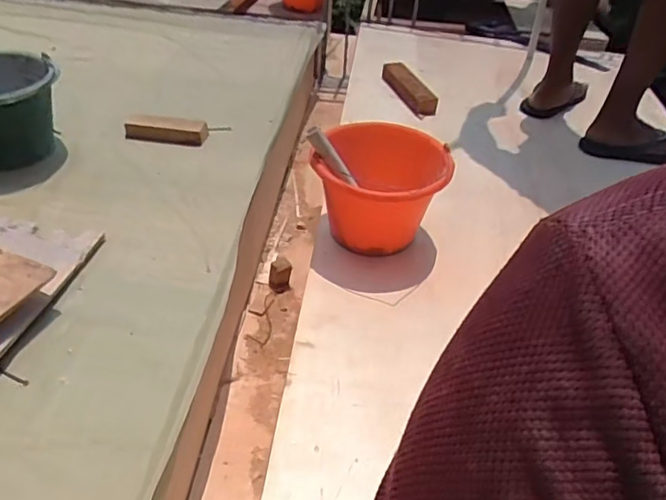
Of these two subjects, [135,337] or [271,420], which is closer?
[135,337]

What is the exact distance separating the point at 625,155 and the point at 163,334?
1.147m

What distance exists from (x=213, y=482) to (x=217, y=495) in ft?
0.078

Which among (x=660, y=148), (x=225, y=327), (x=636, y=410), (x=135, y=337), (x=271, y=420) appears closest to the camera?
(x=636, y=410)

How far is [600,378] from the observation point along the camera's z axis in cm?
12.7

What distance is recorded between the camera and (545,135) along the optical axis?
4.782 feet

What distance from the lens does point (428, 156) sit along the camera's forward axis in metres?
1.045

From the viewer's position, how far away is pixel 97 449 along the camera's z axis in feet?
2.196

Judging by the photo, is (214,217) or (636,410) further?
(214,217)

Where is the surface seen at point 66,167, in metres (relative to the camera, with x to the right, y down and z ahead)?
(-0.567, -0.172, 1.201)

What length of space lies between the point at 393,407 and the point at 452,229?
43.6 cm

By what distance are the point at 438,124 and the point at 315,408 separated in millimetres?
994

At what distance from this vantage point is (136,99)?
4.852ft

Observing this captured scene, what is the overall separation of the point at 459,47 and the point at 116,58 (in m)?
1.066

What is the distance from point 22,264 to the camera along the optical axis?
2.712ft

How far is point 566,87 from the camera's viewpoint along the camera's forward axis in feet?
5.263

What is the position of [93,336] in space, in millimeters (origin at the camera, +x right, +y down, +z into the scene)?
(-358, 130, 818)

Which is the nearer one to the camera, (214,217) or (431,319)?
(431,319)

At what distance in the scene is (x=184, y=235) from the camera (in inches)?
40.53

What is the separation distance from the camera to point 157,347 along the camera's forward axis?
2.717 ft

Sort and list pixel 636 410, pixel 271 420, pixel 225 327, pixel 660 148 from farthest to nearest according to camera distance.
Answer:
pixel 660 148
pixel 225 327
pixel 271 420
pixel 636 410

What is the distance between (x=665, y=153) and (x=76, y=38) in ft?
5.358

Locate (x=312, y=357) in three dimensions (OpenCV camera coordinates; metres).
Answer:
(-0.031, 0.159, 0.806)
